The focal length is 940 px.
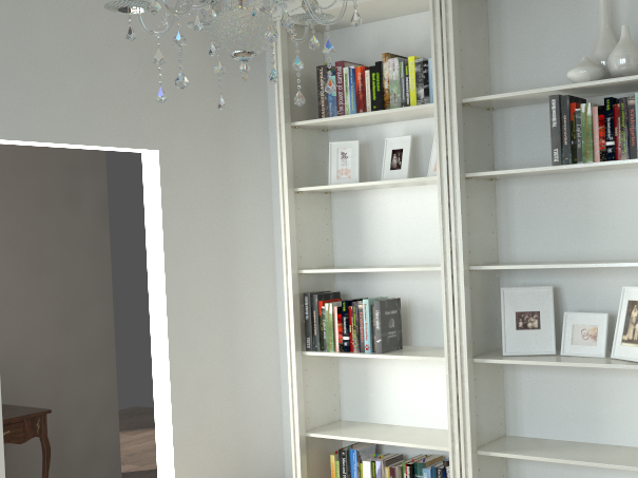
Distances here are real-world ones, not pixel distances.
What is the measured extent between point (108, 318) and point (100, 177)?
93cm

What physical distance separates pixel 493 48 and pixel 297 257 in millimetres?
1401

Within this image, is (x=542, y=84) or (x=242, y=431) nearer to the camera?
(x=542, y=84)

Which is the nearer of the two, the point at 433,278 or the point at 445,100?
the point at 445,100

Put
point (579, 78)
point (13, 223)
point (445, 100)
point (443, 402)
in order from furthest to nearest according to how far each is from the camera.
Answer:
point (13, 223) > point (443, 402) > point (445, 100) > point (579, 78)

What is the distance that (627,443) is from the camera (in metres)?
3.99

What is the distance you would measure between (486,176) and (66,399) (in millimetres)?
3299

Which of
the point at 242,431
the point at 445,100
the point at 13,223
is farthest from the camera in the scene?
the point at 13,223

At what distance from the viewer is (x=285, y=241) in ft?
15.3

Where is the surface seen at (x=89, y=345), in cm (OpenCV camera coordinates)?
(-149, 69, 619)

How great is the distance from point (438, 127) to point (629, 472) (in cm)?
173

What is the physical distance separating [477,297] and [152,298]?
5.20 ft

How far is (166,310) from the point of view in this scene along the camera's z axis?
4557 millimetres

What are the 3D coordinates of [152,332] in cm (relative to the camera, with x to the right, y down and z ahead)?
(-81, 46, 462)

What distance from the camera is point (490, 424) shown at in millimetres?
4239

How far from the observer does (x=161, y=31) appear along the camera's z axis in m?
2.23

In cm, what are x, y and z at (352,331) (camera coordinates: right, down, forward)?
(17, 45, 454)

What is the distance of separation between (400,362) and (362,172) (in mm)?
992

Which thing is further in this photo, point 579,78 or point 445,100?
point 445,100

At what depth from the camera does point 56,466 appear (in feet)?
19.6

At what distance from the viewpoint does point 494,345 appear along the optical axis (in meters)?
4.29

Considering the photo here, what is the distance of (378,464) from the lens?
14.9 ft

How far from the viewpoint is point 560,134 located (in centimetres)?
380
